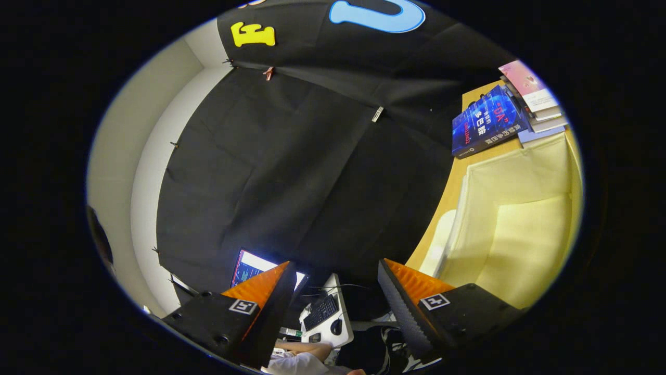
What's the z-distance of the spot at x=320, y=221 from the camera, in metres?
0.798 m
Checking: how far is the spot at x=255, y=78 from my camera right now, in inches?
29.4 in
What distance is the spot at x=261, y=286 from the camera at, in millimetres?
91 mm
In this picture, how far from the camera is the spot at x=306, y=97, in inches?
31.2 in
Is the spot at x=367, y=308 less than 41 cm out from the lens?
no
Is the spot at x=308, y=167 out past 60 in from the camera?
no
